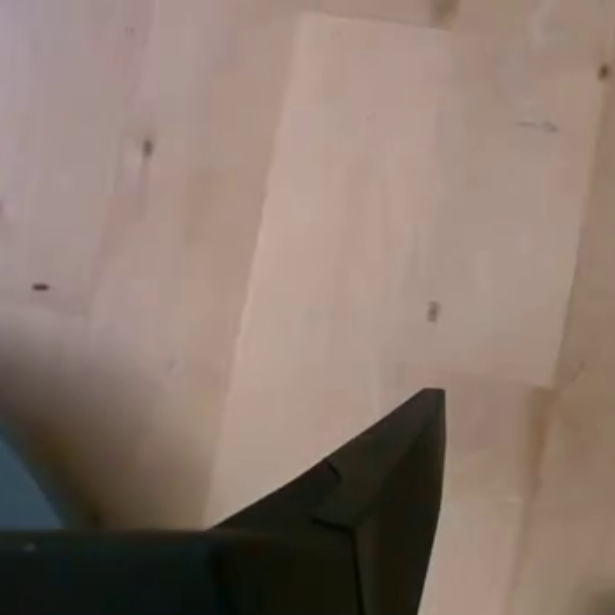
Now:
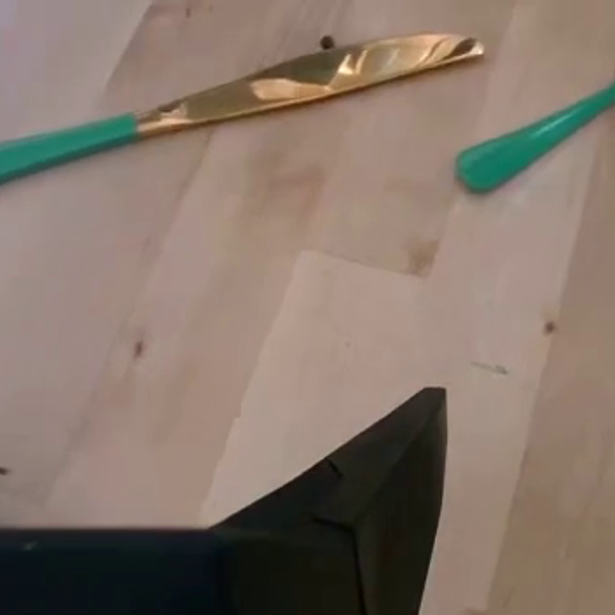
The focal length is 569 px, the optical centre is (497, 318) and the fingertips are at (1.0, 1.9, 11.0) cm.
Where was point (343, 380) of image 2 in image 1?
[371, 158]
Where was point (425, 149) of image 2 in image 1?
out of view
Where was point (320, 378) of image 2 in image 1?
[345, 159]
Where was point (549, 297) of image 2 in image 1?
[601, 35]
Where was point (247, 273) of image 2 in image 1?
[246, 48]
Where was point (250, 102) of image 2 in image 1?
out of view
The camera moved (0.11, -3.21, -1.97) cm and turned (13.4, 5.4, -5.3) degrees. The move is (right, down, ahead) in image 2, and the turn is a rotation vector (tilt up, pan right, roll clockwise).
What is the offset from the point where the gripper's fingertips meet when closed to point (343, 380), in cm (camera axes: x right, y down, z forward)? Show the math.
In image 1: (371, 158)
Lens distortion: small
With the camera's turn undone = (371, 158) rotated by (-13.4, -5.4, 5.3) degrees = (329, 280)
Disparity in y = 280 − 380 = -100 px
Pixels from centre = 280 − 318 = -38 px
Depth = (focal length × move down − pixels from centre × move ahead) ÷ disparity = (569 × (-3.21) − (-38) × (-1.97)) ÷ (-100) = (-1826.49 − 74.86) ÷ (-100) = -1901.35 ÷ (-100) = 19.0 cm
Right of the camera = (x − centre x) × depth ÷ focal length = (343 − 497) × 19.0 ÷ 569 = -5.1 cm
Down from the camera = (y − centre y) × depth ÷ focal length = (380 − 318) × 19.0 ÷ 569 = 2.1 cm
Offset = (right, down, depth) − fingertips = (-5.1, 2.1, 19.0) − (1.0, 1.9, 11.0) = (-6.1, 0.2, 8.0) cm
If I closed now, would that point be between the fingertips? no
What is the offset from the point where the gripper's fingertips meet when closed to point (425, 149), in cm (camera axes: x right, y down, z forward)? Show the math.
In image 1: out of view, so can't triangulate
Depth by eye ≈ 21.3 cm
Right of the camera = (x − centre x) × depth ÷ focal length = (425 − 497) × 21.3 ÷ 569 = -2.7 cm
Down from the camera = (y − centre y) × depth ÷ focal length = (149 − 318) × 21.3 ÷ 569 = -6.3 cm
Offset = (right, down, depth) − fingertips = (-2.7, -6.3, 21.3) − (1.0, 1.9, 11.0) = (-3.7, -8.2, 10.3) cm
If I closed now, would that point be between the fingertips? no
